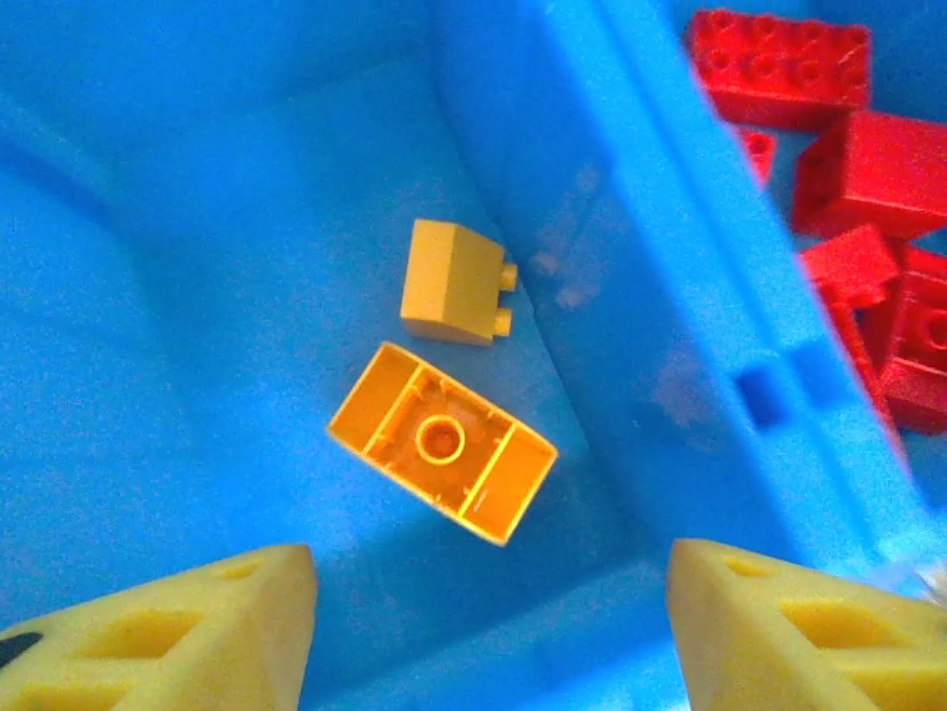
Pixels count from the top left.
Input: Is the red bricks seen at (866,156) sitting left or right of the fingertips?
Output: Right.
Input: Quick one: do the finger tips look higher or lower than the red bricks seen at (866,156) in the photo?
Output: Lower.
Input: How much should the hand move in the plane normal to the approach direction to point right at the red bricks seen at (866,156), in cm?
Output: Right 12.2 cm, up 5.0 cm.
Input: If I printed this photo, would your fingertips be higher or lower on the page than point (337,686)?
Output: Higher.
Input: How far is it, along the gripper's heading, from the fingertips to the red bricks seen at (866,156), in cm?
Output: Roughly 12.9 cm.
